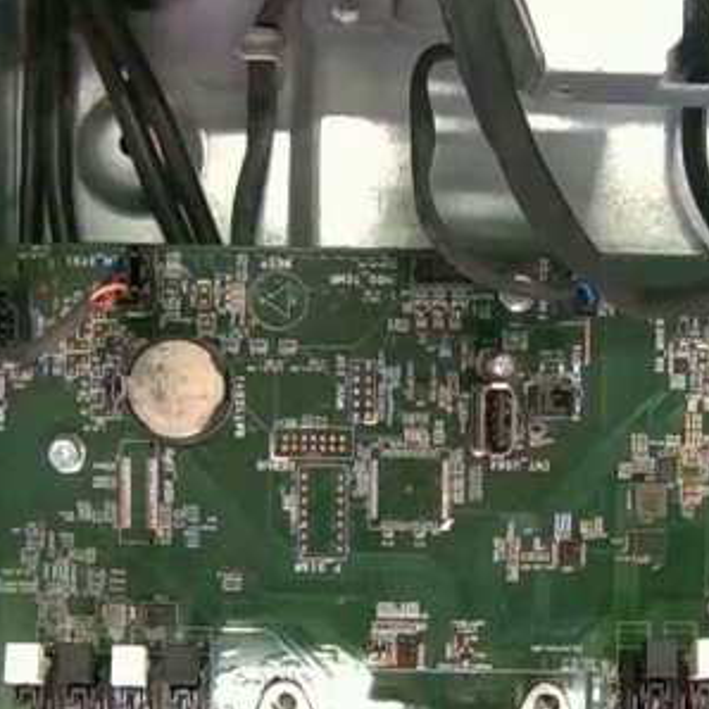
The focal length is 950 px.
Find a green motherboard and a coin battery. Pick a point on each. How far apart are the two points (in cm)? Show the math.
Green motherboard: pixel (617, 462), depth ≈ 20.3 cm
Coin battery: pixel (174, 388), depth ≈ 19.4 cm
Offset in the image plane ≈ 9.4 cm
Depth offset = 20.3 − 19.4 = 0.9 cm
Total distance = √(offset in the image plane² + depth offset²) = √(9.4² + 0.9²) = 9.4 cm
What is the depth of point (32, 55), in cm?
21.2
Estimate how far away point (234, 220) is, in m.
0.212
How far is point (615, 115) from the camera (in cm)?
21.5
